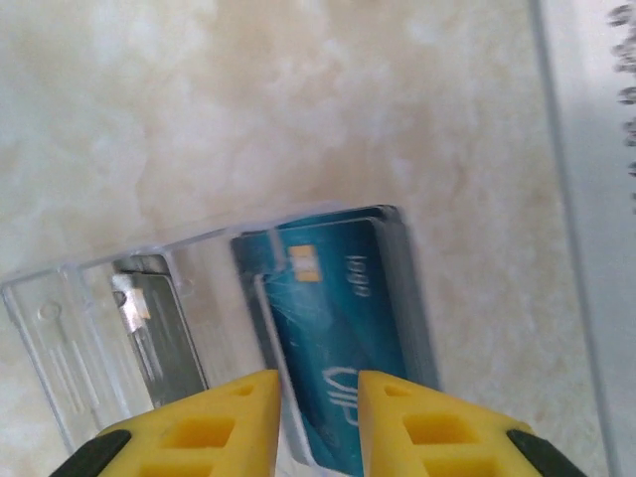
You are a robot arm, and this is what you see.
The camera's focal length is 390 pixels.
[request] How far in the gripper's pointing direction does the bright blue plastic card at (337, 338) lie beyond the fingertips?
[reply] roughly 0.9 inches
